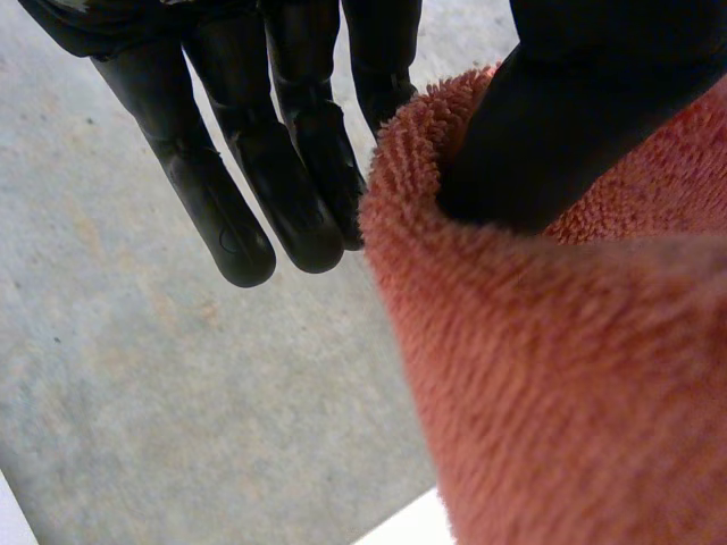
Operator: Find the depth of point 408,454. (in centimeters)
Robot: 70.0
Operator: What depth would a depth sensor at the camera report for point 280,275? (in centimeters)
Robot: 69.3
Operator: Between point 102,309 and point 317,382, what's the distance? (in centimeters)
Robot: 32.7
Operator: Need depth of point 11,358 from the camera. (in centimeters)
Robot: 60.2
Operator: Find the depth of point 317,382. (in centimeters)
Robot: 68.5
